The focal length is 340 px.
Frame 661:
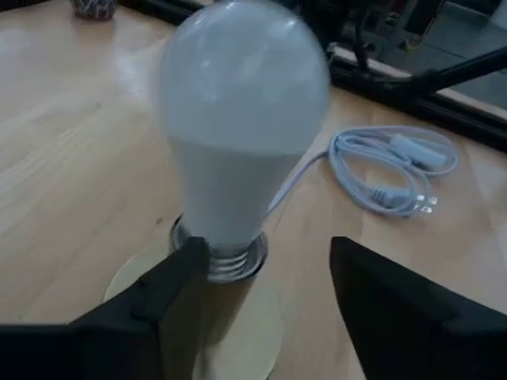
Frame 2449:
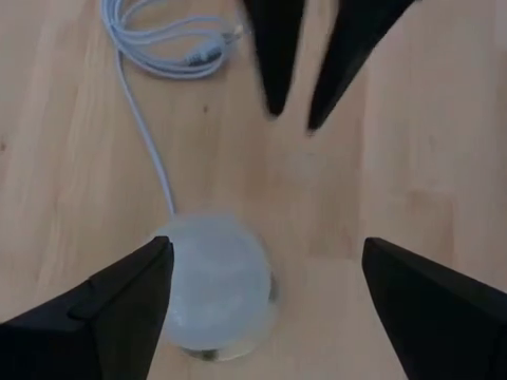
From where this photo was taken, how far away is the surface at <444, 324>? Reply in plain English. Around 73mm.
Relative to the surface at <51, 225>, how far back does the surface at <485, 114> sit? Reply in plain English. About 66mm further away.
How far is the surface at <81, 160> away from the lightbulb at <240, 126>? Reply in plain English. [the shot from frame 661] Close to 205mm.
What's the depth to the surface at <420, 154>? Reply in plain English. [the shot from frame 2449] That's 320mm.
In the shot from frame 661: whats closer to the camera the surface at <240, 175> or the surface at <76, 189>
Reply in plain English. The surface at <240, 175>.
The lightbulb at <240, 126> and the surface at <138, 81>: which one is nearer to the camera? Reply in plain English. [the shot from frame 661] The lightbulb at <240, 126>, it seems.
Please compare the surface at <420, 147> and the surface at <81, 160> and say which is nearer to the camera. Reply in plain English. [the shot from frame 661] That would be the surface at <81, 160>.
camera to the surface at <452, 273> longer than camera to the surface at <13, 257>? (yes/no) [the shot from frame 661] yes
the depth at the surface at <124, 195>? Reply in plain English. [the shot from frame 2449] 281mm.
